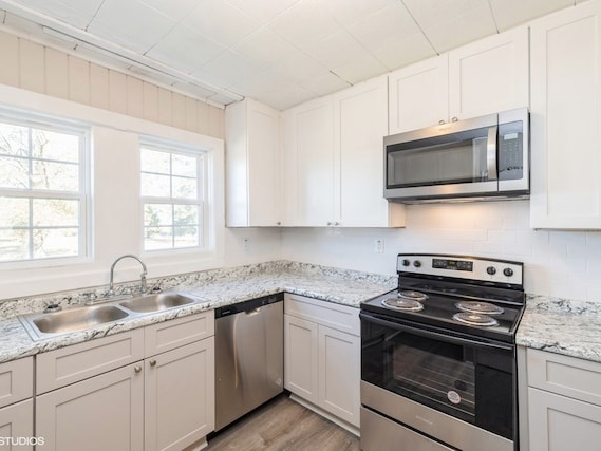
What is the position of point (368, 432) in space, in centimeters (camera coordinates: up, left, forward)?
(-126, -41, 185)

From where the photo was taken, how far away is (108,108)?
2.03 m

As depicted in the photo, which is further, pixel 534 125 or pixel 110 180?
pixel 110 180

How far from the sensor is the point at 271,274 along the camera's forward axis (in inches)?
120

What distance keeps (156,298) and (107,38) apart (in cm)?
166

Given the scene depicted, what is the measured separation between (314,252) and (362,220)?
82 cm

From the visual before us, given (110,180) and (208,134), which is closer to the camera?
(110,180)

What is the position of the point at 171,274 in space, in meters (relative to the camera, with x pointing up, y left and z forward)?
(-0.38, 1.01, 2.35)

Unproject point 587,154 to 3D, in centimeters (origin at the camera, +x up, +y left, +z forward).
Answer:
(34, -139, 149)

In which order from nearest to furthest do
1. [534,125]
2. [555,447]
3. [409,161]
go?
[555,447] → [534,125] → [409,161]

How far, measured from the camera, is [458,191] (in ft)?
5.72

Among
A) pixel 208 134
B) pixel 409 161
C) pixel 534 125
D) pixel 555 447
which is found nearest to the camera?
pixel 555 447

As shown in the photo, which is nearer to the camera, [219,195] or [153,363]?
[153,363]

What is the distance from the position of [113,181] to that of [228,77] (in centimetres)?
111

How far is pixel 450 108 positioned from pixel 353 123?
0.69 metres

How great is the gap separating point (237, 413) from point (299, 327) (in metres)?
0.70

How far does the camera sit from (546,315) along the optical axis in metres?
1.69

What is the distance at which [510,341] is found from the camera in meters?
1.38

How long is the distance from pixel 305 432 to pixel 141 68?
2.73 metres

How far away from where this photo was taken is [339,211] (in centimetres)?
243

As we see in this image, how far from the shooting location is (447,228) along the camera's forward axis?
7.14 feet

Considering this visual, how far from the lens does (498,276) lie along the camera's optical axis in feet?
6.23

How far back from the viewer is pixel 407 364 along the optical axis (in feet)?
5.59
